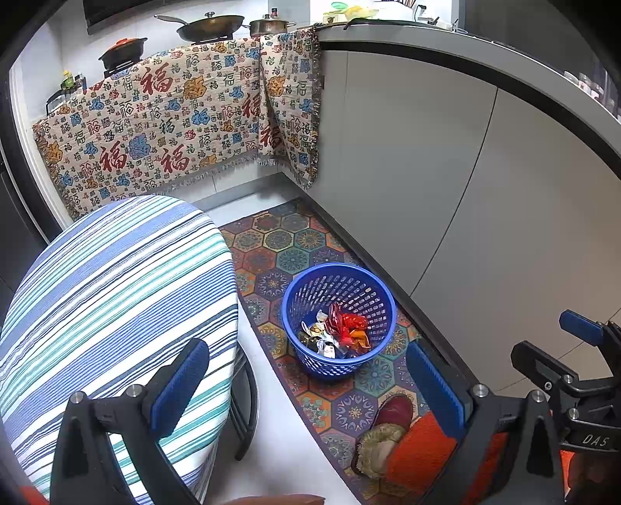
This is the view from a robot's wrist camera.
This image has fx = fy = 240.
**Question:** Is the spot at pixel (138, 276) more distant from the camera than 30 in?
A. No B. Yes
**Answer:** A

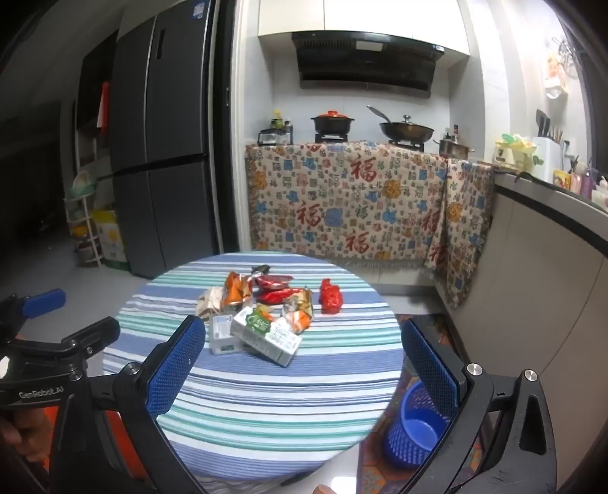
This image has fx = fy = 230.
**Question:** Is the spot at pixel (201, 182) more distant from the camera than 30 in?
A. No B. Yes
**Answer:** B

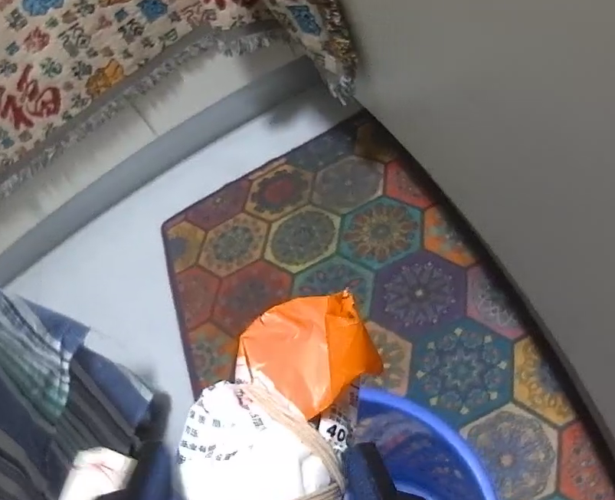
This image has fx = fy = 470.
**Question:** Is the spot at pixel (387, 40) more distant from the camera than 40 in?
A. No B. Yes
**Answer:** A

